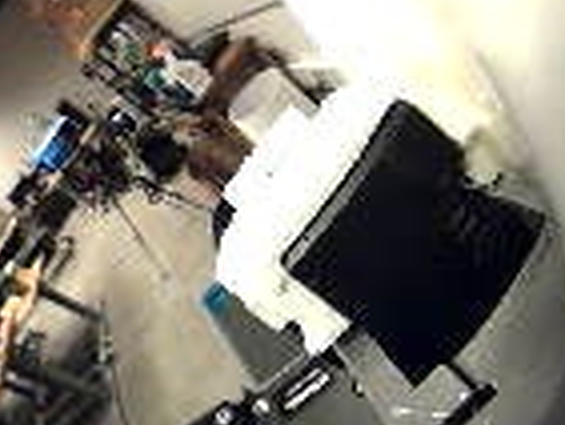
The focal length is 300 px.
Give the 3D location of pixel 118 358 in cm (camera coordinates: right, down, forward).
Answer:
(-106.3, 111.6, 192.4)

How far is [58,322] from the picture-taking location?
2.707m

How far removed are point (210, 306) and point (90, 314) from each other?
6.938ft

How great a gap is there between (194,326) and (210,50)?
154.4cm

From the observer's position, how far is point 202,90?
116.8cm

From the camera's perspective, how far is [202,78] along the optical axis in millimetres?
1150

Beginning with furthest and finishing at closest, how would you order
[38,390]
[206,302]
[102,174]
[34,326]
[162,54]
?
[102,174] → [34,326] → [38,390] → [162,54] → [206,302]

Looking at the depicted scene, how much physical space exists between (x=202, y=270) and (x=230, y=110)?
1.138m

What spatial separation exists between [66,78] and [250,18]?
4939 mm

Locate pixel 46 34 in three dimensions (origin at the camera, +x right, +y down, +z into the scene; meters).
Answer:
(-4.143, -3.145, 3.690)

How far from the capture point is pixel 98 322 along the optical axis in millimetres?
2177

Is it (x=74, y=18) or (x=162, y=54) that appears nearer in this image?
(x=162, y=54)

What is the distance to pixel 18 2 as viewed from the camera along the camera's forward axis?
3218 millimetres

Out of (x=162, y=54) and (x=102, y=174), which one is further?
(x=102, y=174)

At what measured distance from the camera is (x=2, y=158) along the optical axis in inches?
148.13

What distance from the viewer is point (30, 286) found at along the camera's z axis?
1758 millimetres

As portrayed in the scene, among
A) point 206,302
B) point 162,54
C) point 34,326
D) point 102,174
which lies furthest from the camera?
point 102,174

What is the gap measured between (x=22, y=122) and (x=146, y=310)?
4512mm

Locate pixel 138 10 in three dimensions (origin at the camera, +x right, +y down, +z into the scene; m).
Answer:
(-0.930, -1.396, 1.624)

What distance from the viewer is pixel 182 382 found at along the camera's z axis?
155.7cm

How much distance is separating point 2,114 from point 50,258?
2825 millimetres

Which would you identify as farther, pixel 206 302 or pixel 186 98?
pixel 186 98

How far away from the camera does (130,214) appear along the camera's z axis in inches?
122.99
